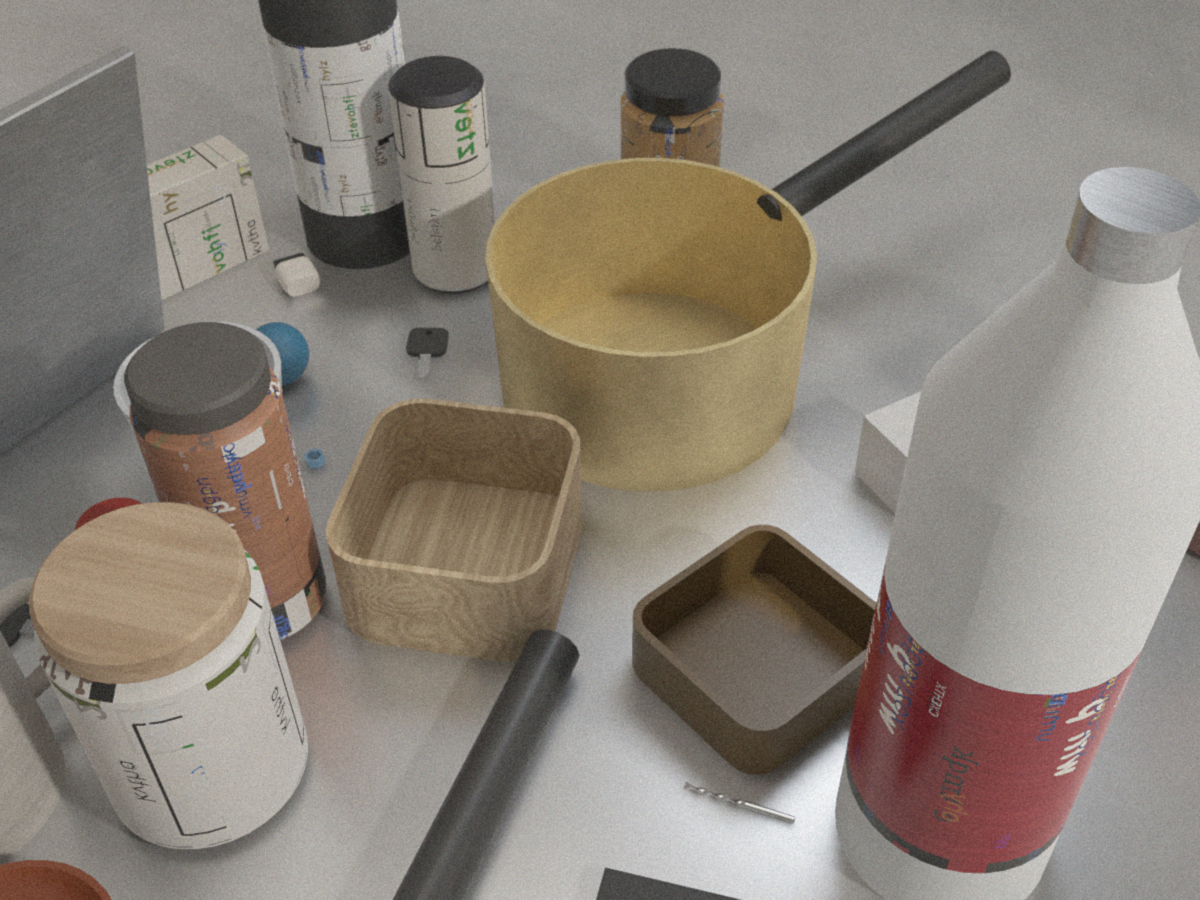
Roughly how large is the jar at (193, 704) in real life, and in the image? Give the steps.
Physical span ≈ 14.5 cm
Edge pixels: (100, 517), (255, 828)
Apparent span = √((255 - 100)² + (828 - 517)²) = 347 px
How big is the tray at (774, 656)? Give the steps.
Physical span ≈ 9.5 cm
Edge pixels: (683, 570), (839, 718)
Apparent span = √((839 - 683)² + (718 - 570)²) = 215 px
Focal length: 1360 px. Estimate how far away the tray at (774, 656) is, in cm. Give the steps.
Depth = focal length × physical span / apparent span = 1360 × 9.5 / 215 = 60.1 cm
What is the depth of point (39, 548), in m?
0.683
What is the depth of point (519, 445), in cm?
68.1
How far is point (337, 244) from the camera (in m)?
0.833
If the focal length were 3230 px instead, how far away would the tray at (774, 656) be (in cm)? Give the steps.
Depth = focal length × physical span / apparent span = 3230 × 9.5 / 215 = 142.7 cm
